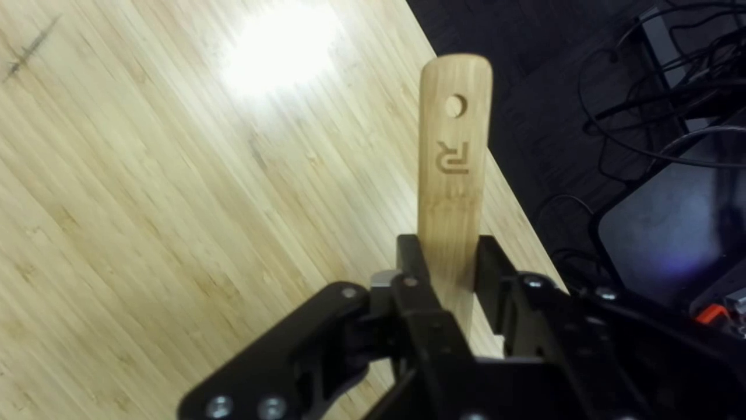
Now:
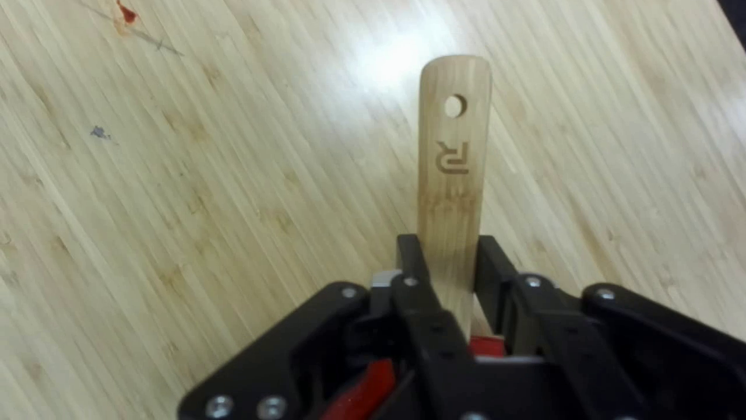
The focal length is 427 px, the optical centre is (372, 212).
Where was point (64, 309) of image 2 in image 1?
out of view
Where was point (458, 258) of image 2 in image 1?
moved
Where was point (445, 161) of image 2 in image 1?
moved
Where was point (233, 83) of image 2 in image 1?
[48, 274]
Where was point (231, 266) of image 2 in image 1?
out of view
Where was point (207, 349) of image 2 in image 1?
out of view
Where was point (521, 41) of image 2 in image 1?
[338, 209]
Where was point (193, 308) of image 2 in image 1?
out of view
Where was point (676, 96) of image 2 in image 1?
hidden
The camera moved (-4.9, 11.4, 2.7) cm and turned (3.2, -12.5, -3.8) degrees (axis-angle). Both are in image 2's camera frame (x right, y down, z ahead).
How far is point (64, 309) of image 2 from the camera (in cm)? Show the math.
Same point in image 1: out of view, so can't triangulate
Estimated depth ≈ 24.7 cm
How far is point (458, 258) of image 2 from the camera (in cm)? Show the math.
Same point in image 1: it moved, so can't triangulate
Estimated depth ≈ 16.1 cm
